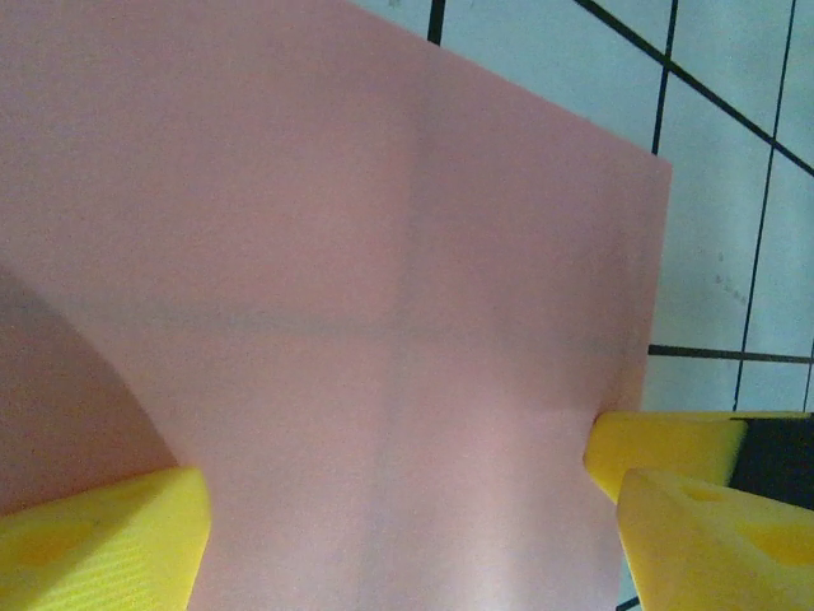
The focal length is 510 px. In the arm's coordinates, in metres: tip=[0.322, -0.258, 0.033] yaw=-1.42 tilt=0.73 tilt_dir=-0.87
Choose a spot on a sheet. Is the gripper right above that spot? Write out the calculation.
Sheet: at (383, 255)
Going straight down, the gripper lands at: (346, 452)
Gap right in the image ≈ 0.010 m
Gap up in the image ≈ 0.044 m
Image right, in the arm's axes = (cos(yaw), sin(yaw)) = (cos(-1.42), sin(-1.42)) = (0.150, -0.989)
Image up, in the arm's axes = (-sin(yaw), cos(yaw)) = (0.989, 0.150)
Move = gap right * image right + gap up * image up = 0.010 * (0.150, -0.989) + 0.044 * (0.989, 0.150) = (0.045, -0.003) m
Goal = tip + move = (0.322, -0.258) + (0.045, -0.003) = (0.367, -0.261) m
Distance to move = sqrt(0.045^2 + (-0.003)^2) = 0.045 m
Lined up (within 0.02 m)? 0.045 >= 0.02, so no
